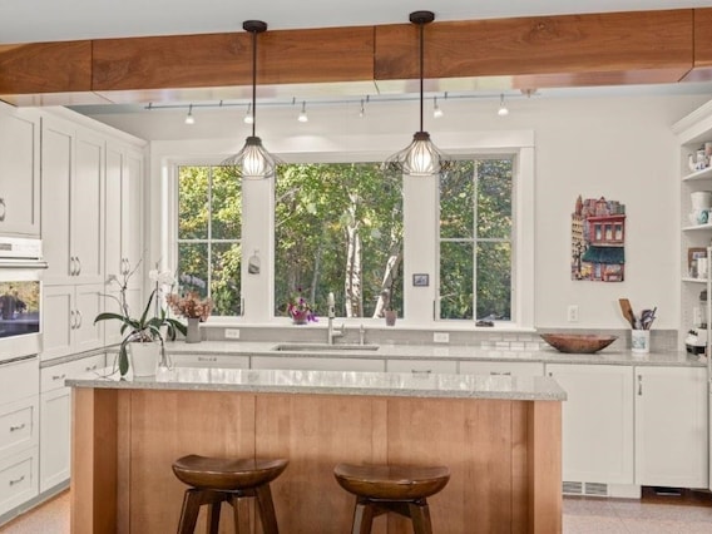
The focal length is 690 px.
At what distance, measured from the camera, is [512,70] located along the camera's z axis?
322 cm

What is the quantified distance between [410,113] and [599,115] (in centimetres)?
135

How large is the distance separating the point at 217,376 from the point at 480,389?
1159 mm

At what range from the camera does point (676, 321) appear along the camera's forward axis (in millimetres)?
4902

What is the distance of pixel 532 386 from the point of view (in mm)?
2917

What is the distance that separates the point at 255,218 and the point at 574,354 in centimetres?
253

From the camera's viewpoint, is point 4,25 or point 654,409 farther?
point 654,409

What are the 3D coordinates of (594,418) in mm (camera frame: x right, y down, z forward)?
(1532, 970, 4471)

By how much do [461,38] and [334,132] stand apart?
80.8 inches

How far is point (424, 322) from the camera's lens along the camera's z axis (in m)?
5.18

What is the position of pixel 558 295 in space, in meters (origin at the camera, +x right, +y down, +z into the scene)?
(1.46, 0.20, 5.01)

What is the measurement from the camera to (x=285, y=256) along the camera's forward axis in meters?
5.41

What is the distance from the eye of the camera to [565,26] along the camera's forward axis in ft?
10.4

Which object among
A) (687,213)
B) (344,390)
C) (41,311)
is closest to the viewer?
(344,390)

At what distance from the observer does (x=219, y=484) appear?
2.67m

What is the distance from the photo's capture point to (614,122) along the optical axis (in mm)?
4971

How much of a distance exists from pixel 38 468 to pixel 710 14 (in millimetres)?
4264

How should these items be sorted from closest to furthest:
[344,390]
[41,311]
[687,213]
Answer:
[344,390]
[41,311]
[687,213]

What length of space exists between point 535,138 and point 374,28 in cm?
212

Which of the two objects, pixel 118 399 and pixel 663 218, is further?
pixel 663 218

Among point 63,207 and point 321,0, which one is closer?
point 321,0

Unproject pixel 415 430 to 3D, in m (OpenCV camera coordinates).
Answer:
(0.26, 0.72, 3.05)

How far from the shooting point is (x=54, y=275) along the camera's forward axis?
421cm
